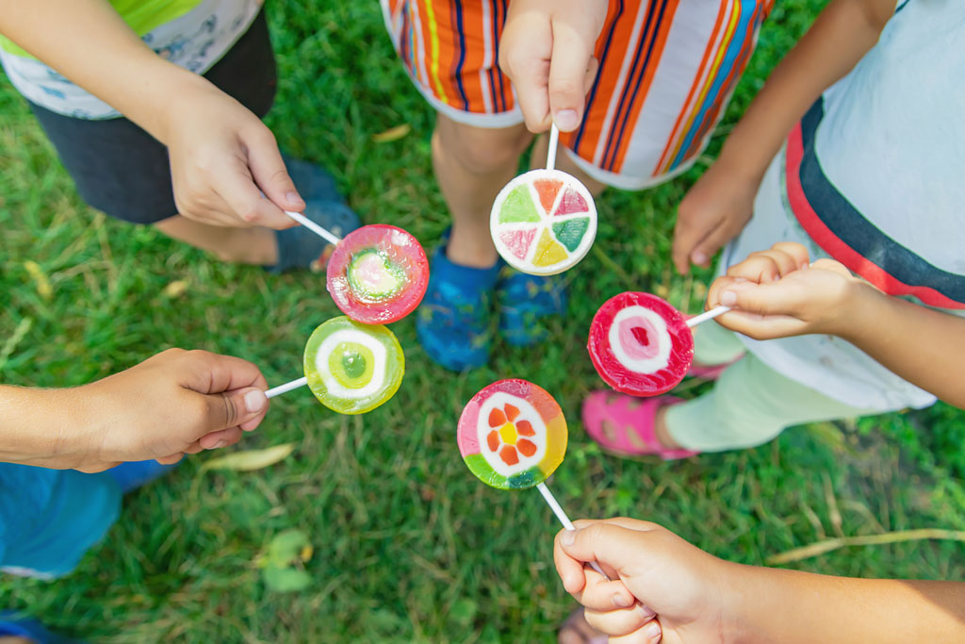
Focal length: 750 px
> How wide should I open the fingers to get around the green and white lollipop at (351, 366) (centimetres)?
Maybe 4.7 centimetres.
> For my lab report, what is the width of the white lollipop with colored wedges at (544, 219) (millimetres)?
Roughly 48 millimetres.
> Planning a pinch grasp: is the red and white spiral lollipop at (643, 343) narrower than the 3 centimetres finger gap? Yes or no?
No
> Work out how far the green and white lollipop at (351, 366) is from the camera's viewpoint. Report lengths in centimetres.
Looks like 36.4 centimetres.
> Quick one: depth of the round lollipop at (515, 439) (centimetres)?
Roughly 35.4 centimetres from the viewpoint.
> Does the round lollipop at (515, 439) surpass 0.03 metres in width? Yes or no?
Yes
